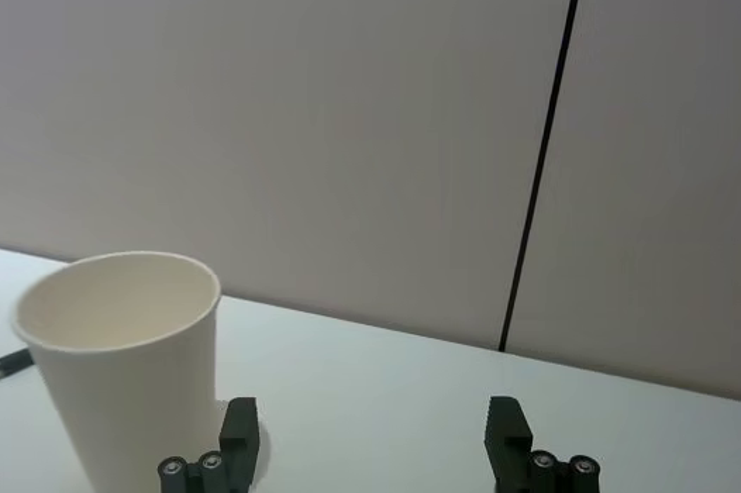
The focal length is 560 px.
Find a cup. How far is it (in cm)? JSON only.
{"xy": [117, 328], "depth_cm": 28.9}
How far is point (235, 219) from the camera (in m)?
0.437
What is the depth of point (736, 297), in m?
0.343
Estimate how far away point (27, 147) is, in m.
0.468
